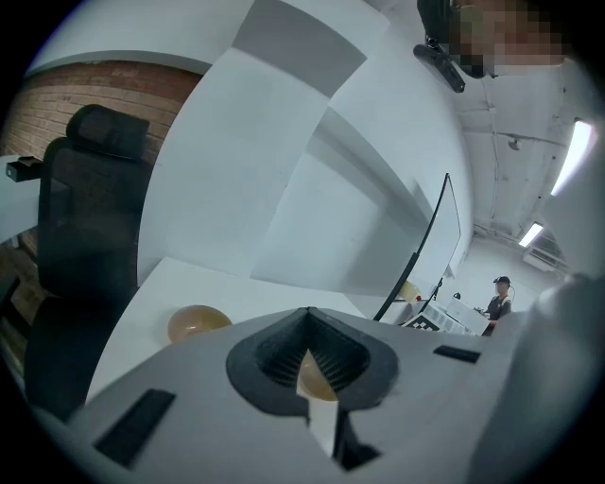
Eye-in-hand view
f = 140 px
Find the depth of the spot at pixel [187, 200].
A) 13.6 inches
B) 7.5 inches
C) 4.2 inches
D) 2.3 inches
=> A) 13.6 inches
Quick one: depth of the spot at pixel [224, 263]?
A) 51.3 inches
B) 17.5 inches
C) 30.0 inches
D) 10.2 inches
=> B) 17.5 inches
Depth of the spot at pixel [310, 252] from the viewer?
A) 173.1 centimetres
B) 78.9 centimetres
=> B) 78.9 centimetres
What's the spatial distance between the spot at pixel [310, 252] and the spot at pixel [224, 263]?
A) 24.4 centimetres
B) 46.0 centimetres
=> B) 46.0 centimetres
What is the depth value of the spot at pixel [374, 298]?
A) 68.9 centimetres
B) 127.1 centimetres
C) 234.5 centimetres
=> B) 127.1 centimetres
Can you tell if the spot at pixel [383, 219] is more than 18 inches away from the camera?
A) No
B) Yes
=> B) Yes
